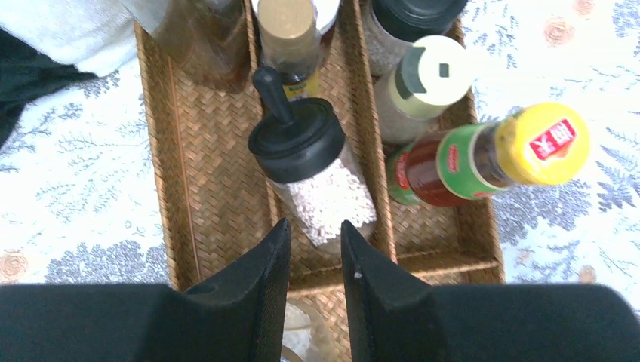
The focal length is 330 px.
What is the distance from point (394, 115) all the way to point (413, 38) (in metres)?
0.054

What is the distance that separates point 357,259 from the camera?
9.7 cm

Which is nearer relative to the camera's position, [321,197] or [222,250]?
[321,197]

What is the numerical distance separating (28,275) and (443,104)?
0.375 m

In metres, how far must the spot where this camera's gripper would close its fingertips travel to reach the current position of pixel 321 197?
0.091

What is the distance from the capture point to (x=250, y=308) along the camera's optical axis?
0.061 m

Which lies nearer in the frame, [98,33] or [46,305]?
[46,305]

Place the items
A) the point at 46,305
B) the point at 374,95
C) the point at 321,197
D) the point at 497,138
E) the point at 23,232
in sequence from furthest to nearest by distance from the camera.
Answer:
1. the point at 23,232
2. the point at 374,95
3. the point at 321,197
4. the point at 497,138
5. the point at 46,305

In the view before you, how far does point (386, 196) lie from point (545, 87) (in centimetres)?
22.2

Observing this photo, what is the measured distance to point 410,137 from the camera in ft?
0.896

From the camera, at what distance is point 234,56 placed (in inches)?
9.83

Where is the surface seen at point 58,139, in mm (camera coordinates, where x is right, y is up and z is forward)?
(-243, 42, 296)

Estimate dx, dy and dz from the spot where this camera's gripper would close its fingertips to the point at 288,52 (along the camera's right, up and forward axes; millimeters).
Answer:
(-15, 88, 20)

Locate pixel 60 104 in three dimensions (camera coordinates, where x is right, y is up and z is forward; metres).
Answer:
(-0.242, 0.074, 0.298)

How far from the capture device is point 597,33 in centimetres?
33.3

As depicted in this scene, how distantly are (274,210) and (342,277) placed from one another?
3.24 inches

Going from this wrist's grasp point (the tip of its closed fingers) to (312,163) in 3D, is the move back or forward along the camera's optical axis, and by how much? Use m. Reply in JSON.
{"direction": "forward", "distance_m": 0.049}

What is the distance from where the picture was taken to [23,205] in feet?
0.955

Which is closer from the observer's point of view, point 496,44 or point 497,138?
point 497,138

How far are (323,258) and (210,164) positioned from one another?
13.7cm

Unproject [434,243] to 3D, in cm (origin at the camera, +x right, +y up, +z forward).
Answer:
(10.8, -5.7, 31.2)

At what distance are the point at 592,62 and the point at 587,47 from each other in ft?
0.052

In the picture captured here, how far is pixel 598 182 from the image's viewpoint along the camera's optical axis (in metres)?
0.324

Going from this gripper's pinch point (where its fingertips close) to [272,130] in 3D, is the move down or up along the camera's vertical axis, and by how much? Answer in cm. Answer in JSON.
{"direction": "up", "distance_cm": 5.3}

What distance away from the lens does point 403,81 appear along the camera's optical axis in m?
0.209

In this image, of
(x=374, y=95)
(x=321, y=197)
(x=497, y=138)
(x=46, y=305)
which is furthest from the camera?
(x=374, y=95)

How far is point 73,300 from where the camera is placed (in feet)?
0.108
